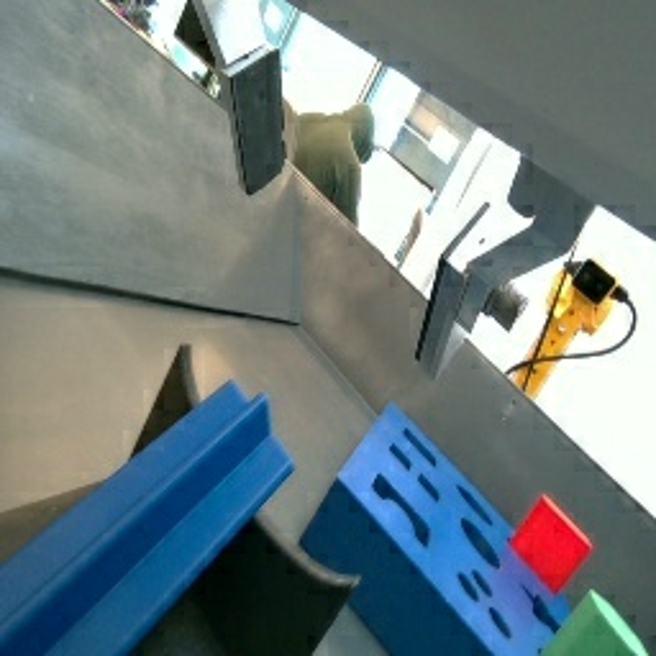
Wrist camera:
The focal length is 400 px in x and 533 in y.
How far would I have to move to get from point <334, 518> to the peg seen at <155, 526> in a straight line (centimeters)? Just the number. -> 16.1
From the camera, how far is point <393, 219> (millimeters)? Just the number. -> 2713
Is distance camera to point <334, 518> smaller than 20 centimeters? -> no
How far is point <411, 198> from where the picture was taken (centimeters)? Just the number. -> 267.6
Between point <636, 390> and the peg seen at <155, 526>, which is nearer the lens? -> peg seen at <155, 526>
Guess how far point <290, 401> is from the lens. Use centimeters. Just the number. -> 43.7
